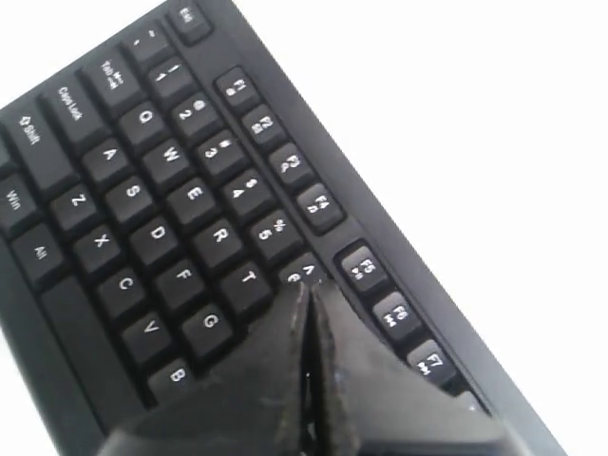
The keyboard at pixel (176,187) is on the left or the right of the end effector? Answer in a sentence.
Answer:
That's left.
How far forward is the keyboard, measured from the fingertips along where the gripper points? Tell me briefly.
Answer:
Close to 6.9 cm.
